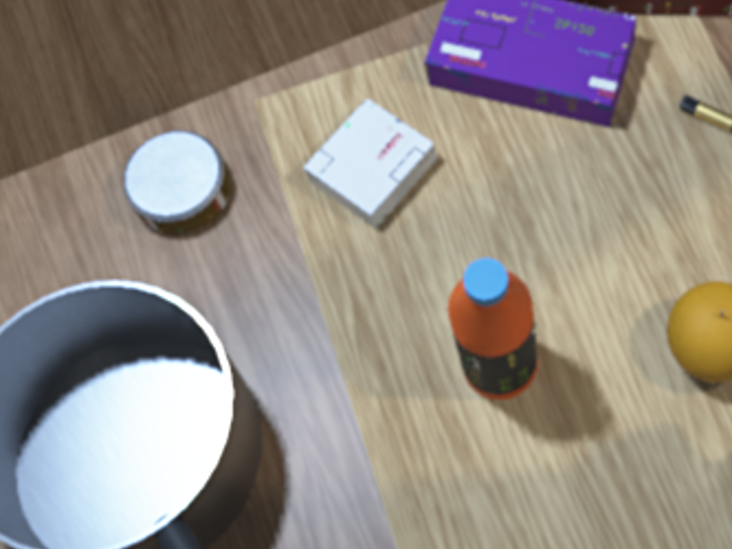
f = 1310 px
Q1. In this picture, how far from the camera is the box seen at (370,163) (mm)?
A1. 1114 millimeters

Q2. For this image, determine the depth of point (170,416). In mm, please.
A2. 1088 millimeters

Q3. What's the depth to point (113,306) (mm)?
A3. 1052 millimeters

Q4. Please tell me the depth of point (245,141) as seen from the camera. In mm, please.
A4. 1176 millimeters

